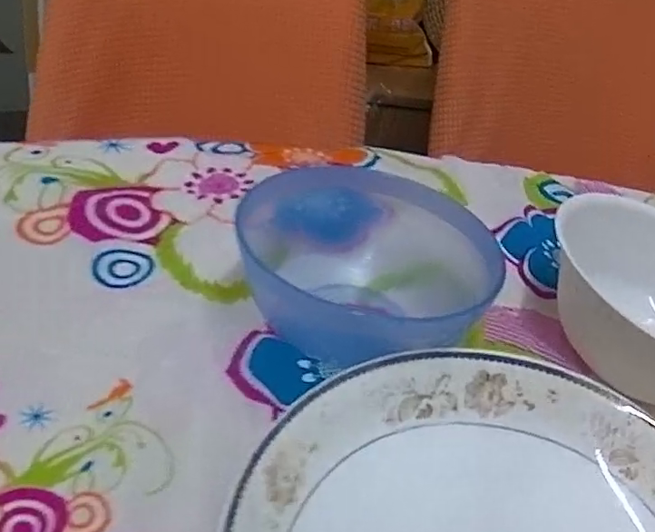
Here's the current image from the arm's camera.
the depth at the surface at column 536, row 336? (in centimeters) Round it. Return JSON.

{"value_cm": 29}

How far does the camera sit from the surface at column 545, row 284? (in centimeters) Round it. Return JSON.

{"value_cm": 32}

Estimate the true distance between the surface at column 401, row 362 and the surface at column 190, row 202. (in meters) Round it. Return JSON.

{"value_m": 0.15}

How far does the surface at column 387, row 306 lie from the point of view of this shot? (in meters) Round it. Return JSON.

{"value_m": 0.28}

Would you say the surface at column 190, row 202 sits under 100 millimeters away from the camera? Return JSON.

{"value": false}

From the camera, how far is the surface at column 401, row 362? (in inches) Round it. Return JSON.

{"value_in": 8}

